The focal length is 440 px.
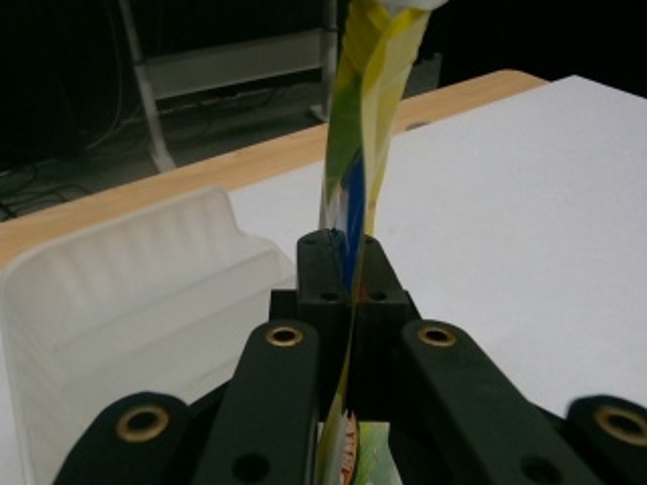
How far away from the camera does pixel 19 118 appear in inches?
55.63

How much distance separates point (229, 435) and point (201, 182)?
42.0 centimetres

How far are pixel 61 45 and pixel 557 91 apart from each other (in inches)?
58.70

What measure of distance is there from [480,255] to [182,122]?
174.5 centimetres

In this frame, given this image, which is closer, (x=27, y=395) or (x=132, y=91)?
(x=27, y=395)

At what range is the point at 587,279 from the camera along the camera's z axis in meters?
0.326

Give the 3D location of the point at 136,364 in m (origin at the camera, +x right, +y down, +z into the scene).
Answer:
(-0.096, 0.063, 0.218)

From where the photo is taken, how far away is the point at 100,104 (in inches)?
61.32

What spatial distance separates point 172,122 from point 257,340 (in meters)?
1.955

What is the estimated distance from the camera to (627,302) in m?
0.311

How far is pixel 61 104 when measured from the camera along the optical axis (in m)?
1.337

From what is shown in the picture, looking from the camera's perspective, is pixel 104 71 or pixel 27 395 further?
pixel 104 71

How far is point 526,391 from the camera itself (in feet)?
0.851

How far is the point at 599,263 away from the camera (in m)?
0.339

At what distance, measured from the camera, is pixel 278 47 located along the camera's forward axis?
1.645 metres

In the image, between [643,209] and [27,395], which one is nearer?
[27,395]

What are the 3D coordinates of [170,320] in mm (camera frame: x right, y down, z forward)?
(-82, 42, 230)

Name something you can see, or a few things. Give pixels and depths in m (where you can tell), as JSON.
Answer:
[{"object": "tray", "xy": [136, 294], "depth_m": 0.247}, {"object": "pouch", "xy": [364, 122]}]
